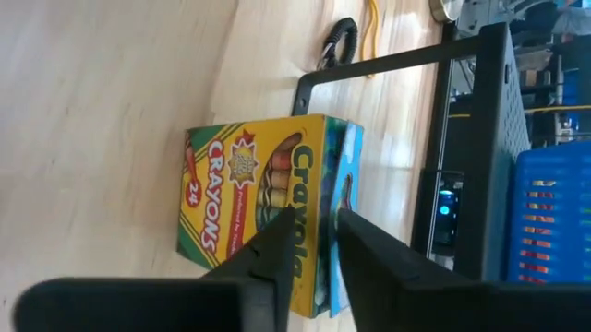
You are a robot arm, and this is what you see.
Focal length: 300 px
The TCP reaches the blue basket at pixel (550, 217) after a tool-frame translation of 13.5 cm right, 2.9 cm down and 5.2 cm forward.
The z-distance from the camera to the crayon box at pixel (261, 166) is 12.0 cm.
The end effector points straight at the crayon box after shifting 2.3 cm left and 1.4 cm up.
